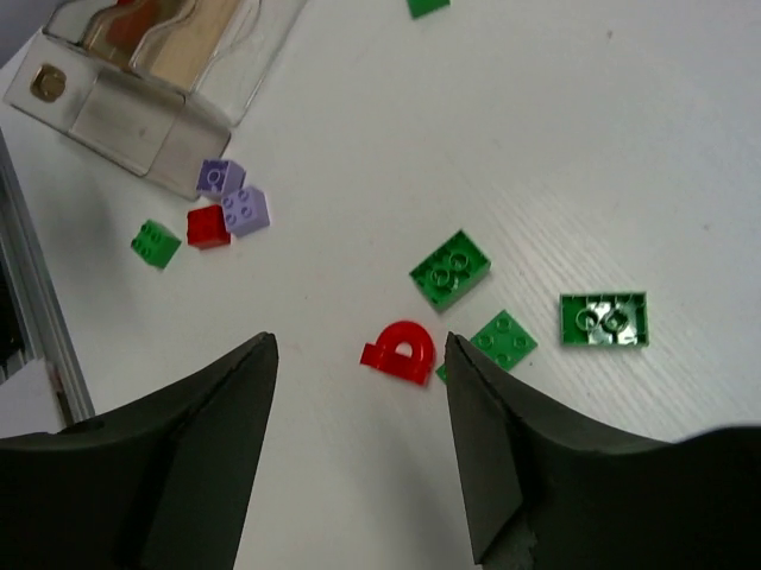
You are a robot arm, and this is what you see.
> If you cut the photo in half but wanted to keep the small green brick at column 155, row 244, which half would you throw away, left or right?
right
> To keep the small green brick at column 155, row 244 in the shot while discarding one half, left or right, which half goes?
right
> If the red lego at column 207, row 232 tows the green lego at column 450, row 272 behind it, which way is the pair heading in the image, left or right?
left
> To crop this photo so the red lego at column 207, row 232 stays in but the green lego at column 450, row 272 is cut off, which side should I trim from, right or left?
right
